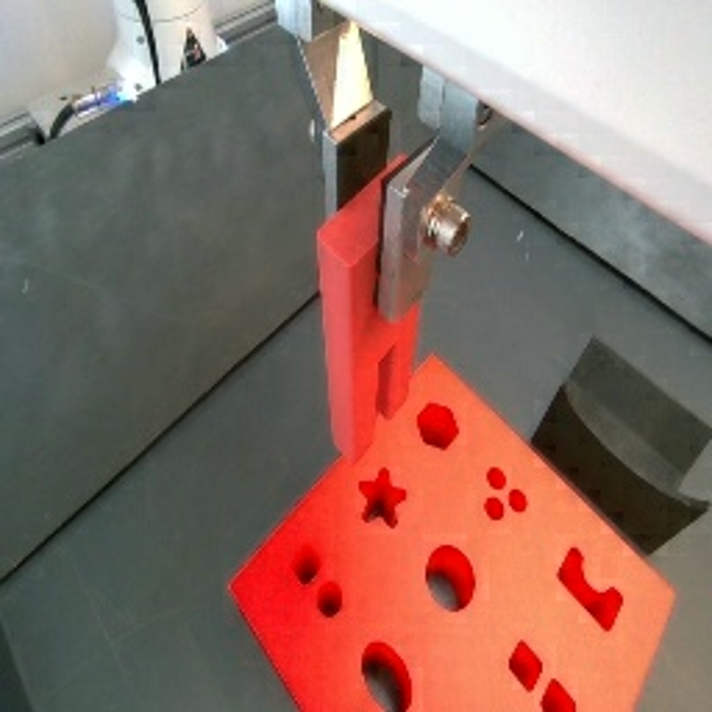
Question: What's nearer the camera in this picture, the red block located at (460, 571) or pixel (271, 496)?
Answer: the red block located at (460, 571)

Question: Depth of pixel (451, 351) from the viewer?
Answer: 0.470 meters

Question: Say which is more distant from the camera: pixel (404, 638) or pixel (79, 401).
Answer: pixel (79, 401)

Question: Give an estimate of the distance between pixel (271, 496) and the red block located at (460, 571).
Answer: 0.167 meters

